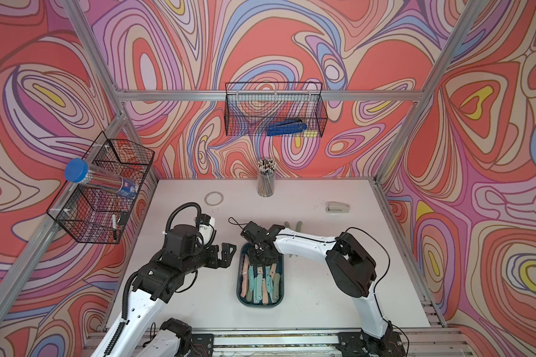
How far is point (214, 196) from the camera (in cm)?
115.6
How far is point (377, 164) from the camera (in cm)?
121.0
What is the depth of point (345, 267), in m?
0.518
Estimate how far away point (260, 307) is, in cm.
82.3
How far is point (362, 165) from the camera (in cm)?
122.1
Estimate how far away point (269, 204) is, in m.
1.126
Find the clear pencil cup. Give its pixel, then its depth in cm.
(266, 167), 102.3 cm
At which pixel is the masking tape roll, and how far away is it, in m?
(222, 198), 1.147 m
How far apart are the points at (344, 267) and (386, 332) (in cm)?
29.3
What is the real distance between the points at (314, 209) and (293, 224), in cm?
14.3
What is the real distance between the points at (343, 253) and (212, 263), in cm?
34.2
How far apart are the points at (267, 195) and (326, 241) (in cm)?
60.6
